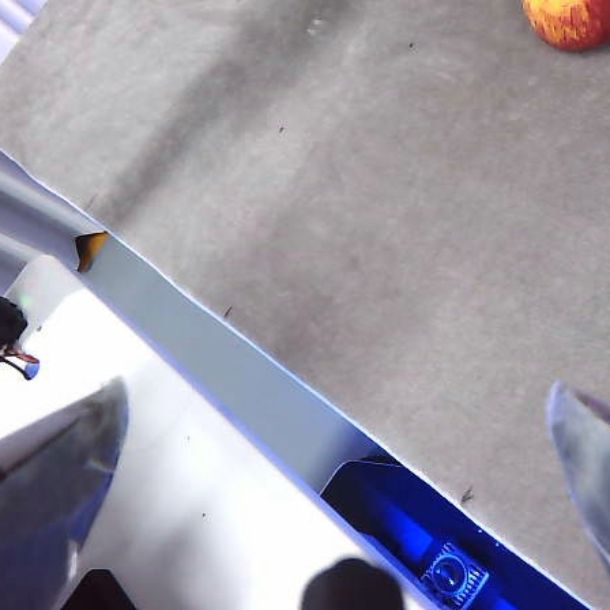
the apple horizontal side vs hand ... right
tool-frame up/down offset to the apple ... 95mm up
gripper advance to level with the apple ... 271mm
